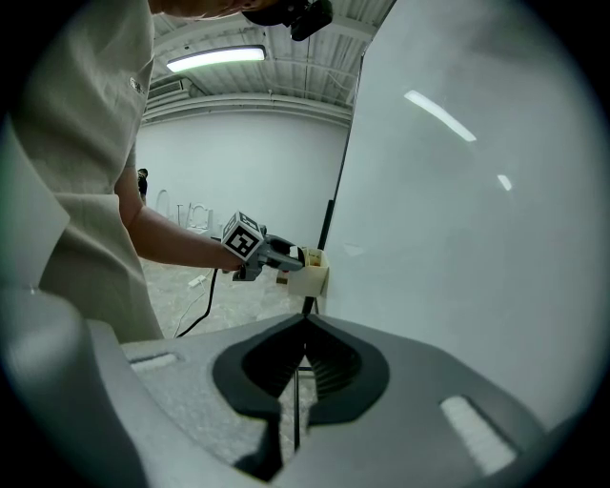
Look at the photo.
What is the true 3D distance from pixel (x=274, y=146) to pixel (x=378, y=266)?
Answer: around 8.7 feet
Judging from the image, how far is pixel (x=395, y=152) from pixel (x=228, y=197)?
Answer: around 9.0 feet
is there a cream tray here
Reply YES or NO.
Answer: YES
